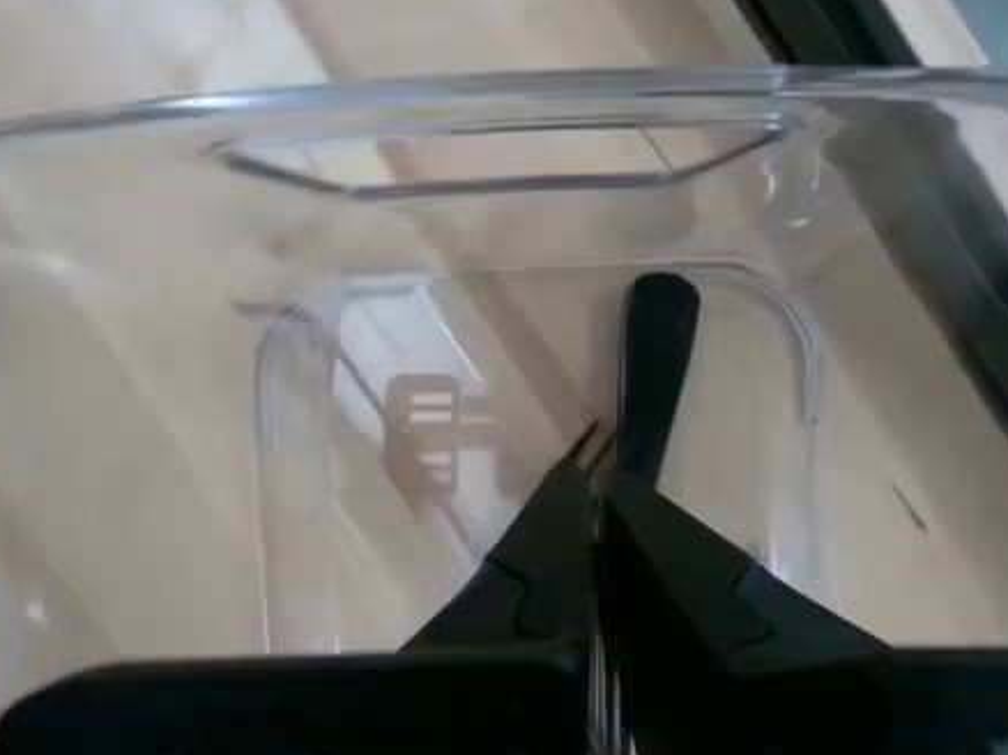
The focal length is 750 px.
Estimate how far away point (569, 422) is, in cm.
19.0
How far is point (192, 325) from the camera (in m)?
0.19
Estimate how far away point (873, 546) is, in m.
0.19
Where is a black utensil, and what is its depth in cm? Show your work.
Position in the image: (657, 380)
Endpoints: (623, 375), (685, 380)
Size in the image = √((685 − 623)² + (380 − 375)²) = 62 px
Real size ≈ 1.5 cm
Distance = focal length × real size / size in the image = 750 × 1.5 / 62 = 18.1 cm
